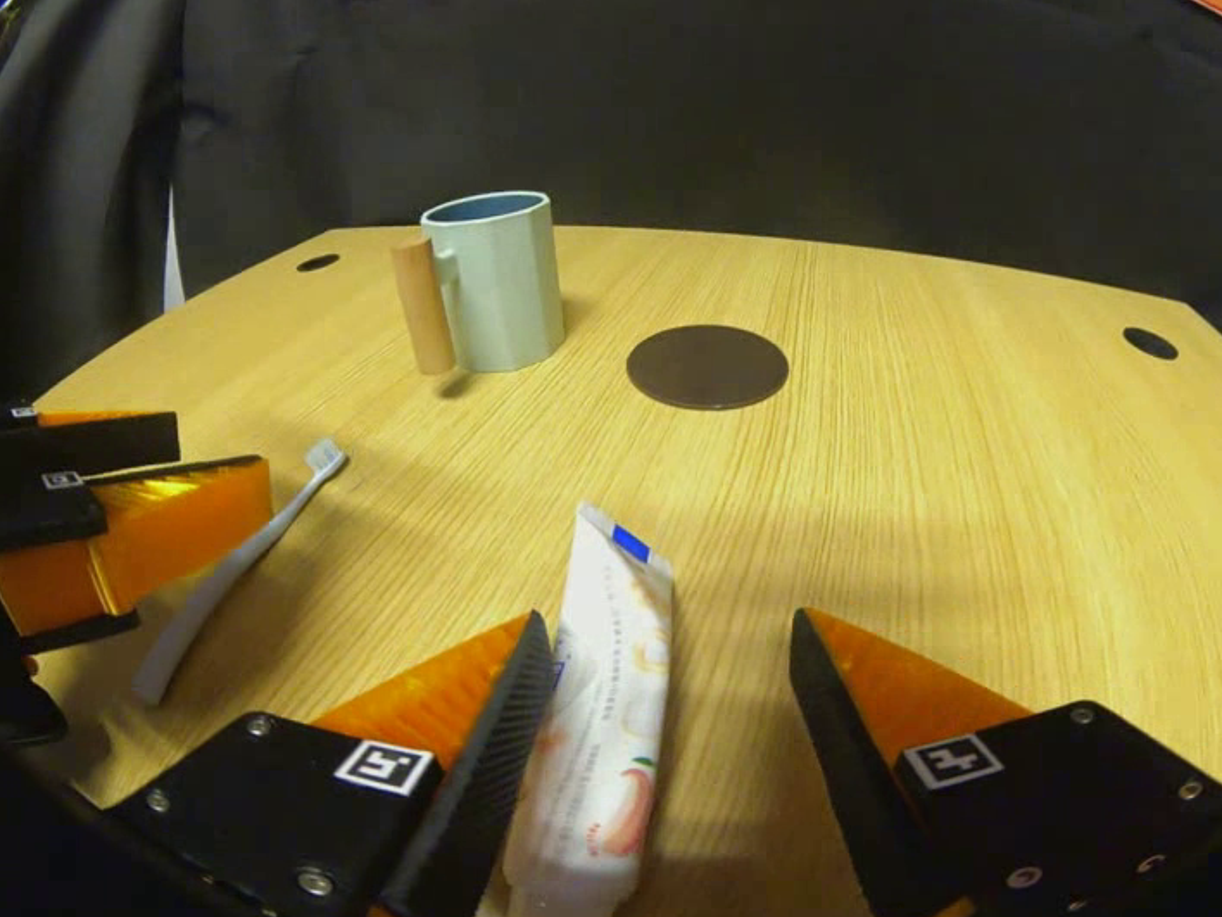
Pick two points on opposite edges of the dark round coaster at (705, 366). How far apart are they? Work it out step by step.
Physical size ≈ 9.0 cm
Opposite edges: (627, 366), (787, 366)
Size in pixels = 787 - 627 = 160 px
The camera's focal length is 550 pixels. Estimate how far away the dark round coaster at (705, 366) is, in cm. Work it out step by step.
Depth = focal length × physical size / size in pixels = 550 × 9.0 / 160 = 30.9 cm
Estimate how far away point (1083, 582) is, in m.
0.160
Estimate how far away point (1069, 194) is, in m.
0.359
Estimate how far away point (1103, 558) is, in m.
0.168
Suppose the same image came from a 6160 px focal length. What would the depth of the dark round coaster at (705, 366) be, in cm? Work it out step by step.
Depth = focal length × physical size / size in pixels = 6160 × 9.0 / 160 = 346.5 cm
